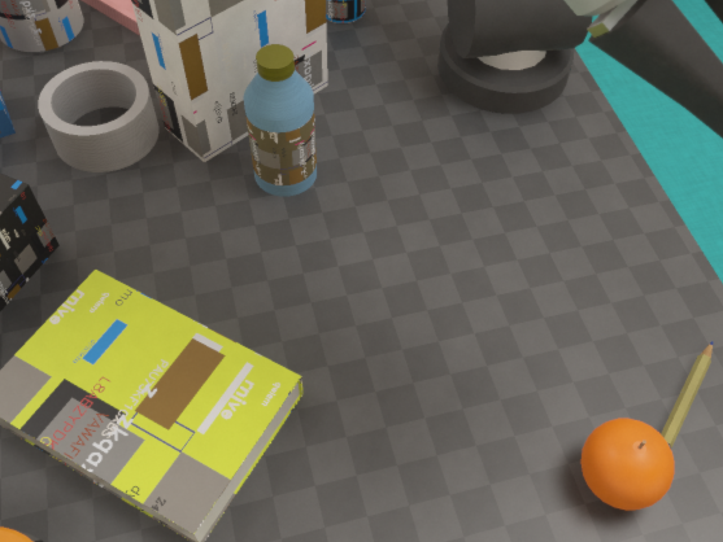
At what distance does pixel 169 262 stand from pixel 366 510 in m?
0.272

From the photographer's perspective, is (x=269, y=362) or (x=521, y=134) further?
(x=521, y=134)

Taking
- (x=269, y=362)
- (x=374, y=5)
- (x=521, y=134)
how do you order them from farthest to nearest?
(x=374, y=5), (x=521, y=134), (x=269, y=362)

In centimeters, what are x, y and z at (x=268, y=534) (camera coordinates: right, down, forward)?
(-6.5, 18.3, 54.0)

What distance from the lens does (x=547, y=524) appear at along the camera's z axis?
547 mm

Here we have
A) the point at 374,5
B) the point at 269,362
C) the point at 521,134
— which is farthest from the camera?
the point at 374,5

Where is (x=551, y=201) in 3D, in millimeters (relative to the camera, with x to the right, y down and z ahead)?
(175, -64, 718)

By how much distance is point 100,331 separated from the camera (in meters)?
0.596

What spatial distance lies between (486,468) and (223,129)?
0.387 meters

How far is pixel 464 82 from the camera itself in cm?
77.0

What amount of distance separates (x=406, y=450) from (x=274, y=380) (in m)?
0.111

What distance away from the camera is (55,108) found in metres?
0.725

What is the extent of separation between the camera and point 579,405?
1.968 ft

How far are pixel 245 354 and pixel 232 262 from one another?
11.3 centimetres

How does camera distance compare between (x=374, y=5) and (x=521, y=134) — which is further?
(x=374, y=5)

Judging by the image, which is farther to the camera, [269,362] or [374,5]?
[374,5]

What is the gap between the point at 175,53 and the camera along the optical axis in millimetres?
639

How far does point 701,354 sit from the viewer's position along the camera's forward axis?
0.617 meters

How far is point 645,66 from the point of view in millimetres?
346

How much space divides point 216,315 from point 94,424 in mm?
133

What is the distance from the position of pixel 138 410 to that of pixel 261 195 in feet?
0.788

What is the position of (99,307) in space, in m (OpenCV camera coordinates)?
(-0.203, 0.029, 0.608)

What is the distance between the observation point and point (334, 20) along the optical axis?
85.2 cm
